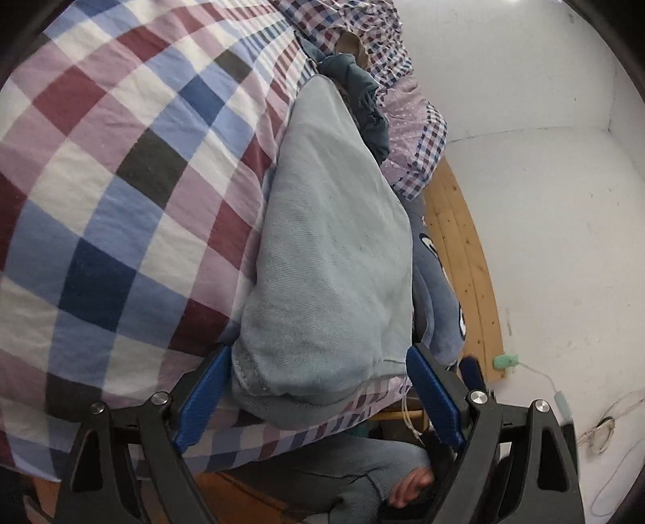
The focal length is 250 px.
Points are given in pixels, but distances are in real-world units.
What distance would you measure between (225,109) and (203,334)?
0.113 meters

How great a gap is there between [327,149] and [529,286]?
1.254 meters

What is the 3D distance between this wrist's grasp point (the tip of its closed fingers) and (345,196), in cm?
10.9

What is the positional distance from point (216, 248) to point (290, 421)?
93 millimetres

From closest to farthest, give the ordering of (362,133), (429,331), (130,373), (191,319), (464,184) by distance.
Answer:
(130,373) → (191,319) → (362,133) → (429,331) → (464,184)

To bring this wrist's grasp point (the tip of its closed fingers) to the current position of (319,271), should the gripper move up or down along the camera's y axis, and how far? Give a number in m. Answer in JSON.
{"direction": "up", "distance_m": 0.039}

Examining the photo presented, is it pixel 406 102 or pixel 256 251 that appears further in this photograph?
pixel 406 102

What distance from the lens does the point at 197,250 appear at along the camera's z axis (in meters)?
0.092

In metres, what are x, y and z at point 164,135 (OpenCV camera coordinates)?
(-0.061, -0.058, 0.073)

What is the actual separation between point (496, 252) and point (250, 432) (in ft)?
4.309

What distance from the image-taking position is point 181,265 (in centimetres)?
8.5

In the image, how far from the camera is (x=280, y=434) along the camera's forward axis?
0.575 feet

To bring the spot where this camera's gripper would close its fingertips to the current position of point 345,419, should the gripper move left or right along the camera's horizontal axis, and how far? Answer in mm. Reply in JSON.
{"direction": "right", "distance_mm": 38}

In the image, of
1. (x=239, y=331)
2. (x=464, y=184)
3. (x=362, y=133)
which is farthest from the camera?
(x=464, y=184)

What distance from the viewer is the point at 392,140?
2.499 feet

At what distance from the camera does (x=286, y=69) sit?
0.773 ft

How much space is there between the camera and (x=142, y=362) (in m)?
0.072

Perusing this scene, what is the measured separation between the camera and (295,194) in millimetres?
129

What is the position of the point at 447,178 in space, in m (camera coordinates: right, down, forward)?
(0.780, -0.609, 1.250)

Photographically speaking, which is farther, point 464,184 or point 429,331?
point 464,184

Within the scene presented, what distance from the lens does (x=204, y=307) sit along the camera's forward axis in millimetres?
95

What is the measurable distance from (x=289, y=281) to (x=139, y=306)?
6.4cm

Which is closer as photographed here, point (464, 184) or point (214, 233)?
point (214, 233)

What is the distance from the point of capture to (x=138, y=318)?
0.229 ft

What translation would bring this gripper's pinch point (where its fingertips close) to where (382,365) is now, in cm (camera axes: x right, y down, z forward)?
(7.2, 5.8, 12.4)

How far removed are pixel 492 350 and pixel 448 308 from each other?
0.414 m

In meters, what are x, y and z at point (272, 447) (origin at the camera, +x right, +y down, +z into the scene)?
(-0.037, 0.136, 0.168)
